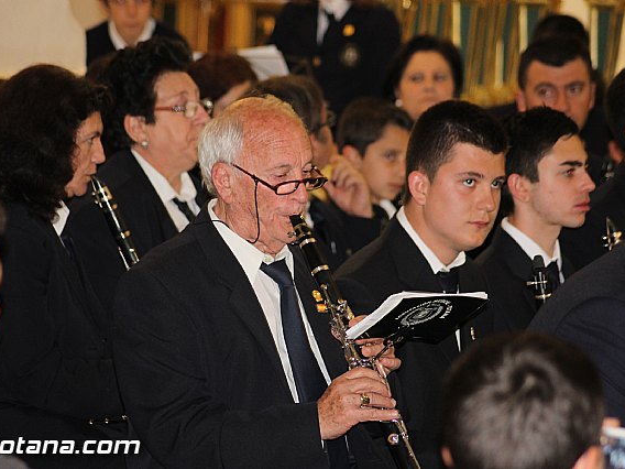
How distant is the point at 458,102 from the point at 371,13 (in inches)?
279

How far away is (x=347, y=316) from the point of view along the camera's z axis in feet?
22.8

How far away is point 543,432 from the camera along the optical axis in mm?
3734

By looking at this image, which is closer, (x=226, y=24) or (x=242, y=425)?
(x=242, y=425)

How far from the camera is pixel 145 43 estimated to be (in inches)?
412

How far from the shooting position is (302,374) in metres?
6.91

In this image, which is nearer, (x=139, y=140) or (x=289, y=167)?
(x=289, y=167)

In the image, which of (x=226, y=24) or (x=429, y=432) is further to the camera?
(x=226, y=24)

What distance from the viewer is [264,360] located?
6665 millimetres

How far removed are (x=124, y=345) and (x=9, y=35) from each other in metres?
5.14

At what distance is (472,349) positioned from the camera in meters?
4.10

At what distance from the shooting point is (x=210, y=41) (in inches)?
718

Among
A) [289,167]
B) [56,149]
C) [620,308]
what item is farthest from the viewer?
[56,149]

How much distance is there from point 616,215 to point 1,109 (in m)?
3.42

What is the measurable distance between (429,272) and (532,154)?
5.50 ft

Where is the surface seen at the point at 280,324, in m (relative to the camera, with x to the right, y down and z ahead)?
(-0.10, 0.29, 7.04)

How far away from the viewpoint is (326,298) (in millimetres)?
7015

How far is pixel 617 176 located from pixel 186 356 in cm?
484

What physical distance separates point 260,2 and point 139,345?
12255 mm

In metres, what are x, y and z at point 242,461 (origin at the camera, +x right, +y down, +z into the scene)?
(-0.20, 0.65, 6.33)

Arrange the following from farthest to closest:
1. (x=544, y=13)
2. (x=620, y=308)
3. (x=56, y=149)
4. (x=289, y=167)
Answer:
(x=544, y=13)
(x=56, y=149)
(x=289, y=167)
(x=620, y=308)

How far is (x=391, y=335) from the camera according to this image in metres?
6.87

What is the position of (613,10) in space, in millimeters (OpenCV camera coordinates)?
(2333, -1736, 17109)
